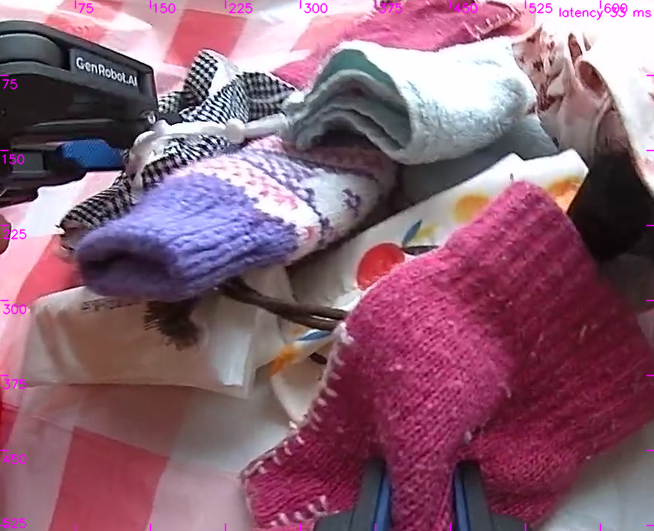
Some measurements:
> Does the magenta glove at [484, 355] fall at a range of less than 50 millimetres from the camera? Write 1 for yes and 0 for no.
0
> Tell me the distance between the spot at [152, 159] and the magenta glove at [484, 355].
125 millimetres
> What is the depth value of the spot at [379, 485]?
101 millimetres
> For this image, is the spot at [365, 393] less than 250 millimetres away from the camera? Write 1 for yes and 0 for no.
1
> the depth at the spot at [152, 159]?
166 millimetres
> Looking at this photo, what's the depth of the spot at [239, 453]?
153 millimetres
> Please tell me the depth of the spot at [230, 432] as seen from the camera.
158 millimetres
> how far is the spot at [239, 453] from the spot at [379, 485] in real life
66 millimetres
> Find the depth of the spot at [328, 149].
170 millimetres
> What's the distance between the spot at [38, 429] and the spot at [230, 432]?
103 millimetres
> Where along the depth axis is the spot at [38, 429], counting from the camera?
190 millimetres
